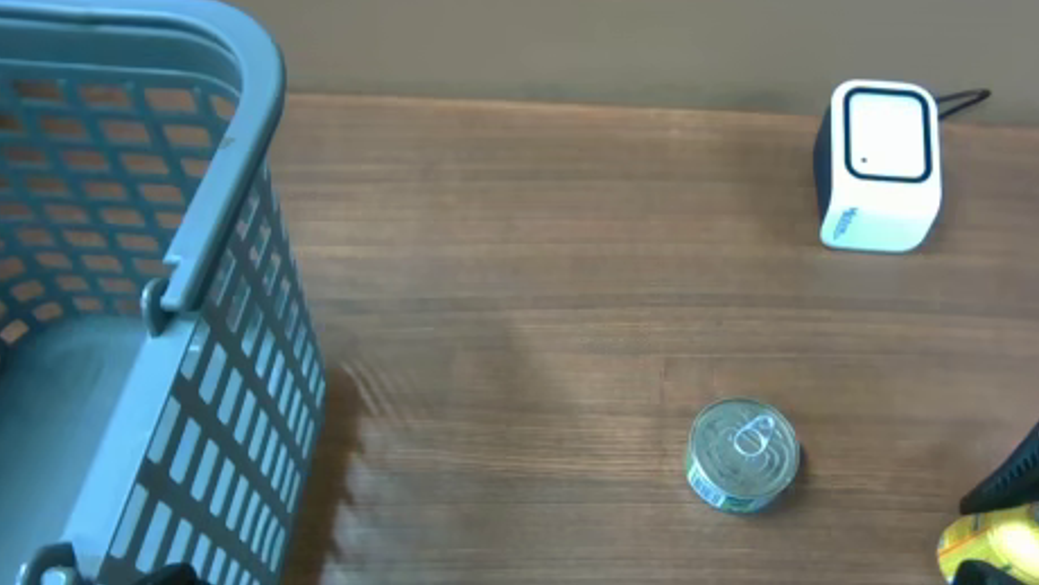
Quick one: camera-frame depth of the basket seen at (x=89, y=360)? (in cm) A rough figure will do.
52 centimetres

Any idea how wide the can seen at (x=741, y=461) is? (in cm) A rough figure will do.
8 centimetres

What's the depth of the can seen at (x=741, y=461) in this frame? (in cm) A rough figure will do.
50 centimetres

